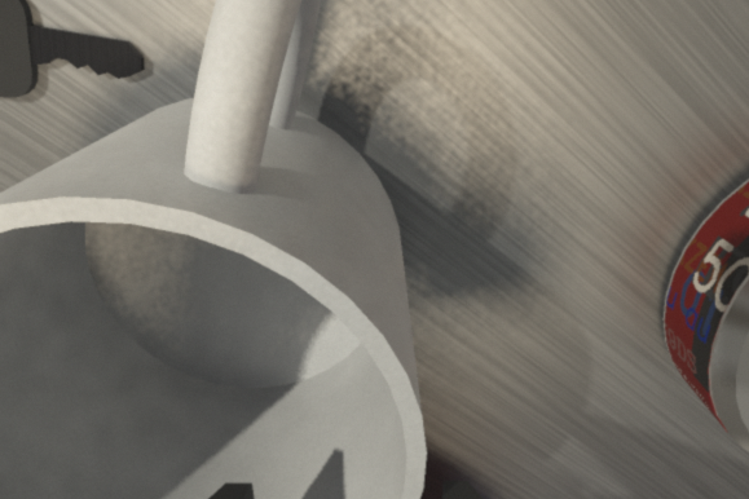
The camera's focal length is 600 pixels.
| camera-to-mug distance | 16 cm |
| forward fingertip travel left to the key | 6 cm |
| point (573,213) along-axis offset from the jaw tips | 7 cm |
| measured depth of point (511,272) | 17 cm |
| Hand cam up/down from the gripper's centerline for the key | Up |
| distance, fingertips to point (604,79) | 11 cm |
